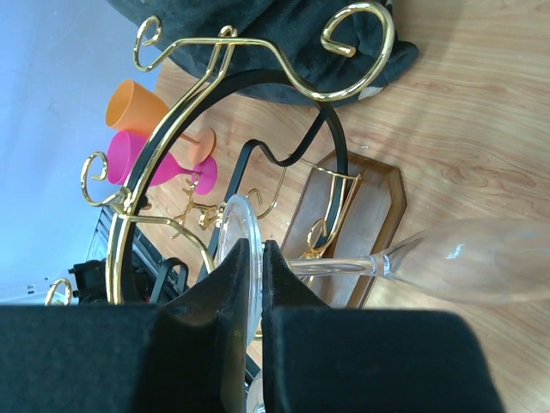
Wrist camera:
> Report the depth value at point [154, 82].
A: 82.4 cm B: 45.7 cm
A: 82.4 cm
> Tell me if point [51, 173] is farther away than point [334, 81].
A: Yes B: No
A: Yes
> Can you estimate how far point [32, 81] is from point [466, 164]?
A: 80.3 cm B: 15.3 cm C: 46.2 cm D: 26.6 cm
A: 80.3 cm
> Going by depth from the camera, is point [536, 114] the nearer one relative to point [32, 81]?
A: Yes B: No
A: Yes
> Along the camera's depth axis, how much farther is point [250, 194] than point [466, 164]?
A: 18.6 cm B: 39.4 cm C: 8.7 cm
A: 18.6 cm
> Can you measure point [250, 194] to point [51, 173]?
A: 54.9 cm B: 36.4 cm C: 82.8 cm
A: 54.9 cm
